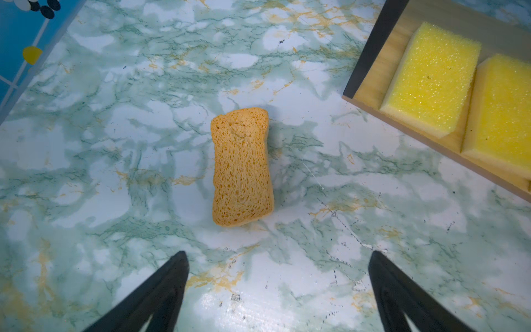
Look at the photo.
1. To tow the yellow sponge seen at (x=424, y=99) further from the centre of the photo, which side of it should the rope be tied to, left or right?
Right
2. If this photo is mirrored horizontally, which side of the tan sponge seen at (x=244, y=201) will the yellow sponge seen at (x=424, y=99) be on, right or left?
Left
